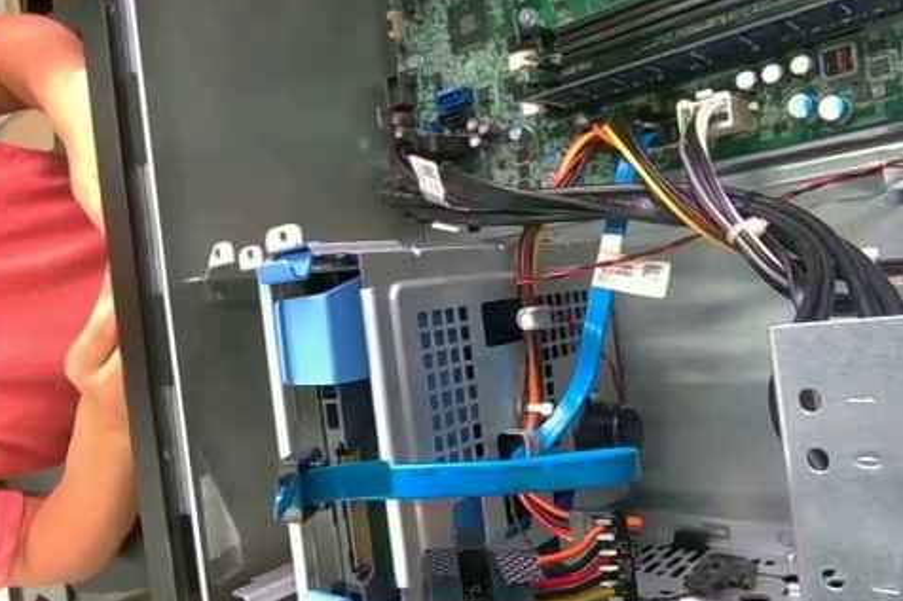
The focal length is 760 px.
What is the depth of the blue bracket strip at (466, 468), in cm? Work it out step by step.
Real size ≈ 8.6 cm
Edges: (277, 489), (636, 451)
Size in pixels = √((636 − 277)² + (489 − 451)²) = 361 px
Distance = focal length × real size ÷ size in pixels = 760 × 8.6 ÷ 361 = 18.1 cm
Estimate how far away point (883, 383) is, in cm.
11.8
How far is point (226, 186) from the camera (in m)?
0.284
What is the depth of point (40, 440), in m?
0.733
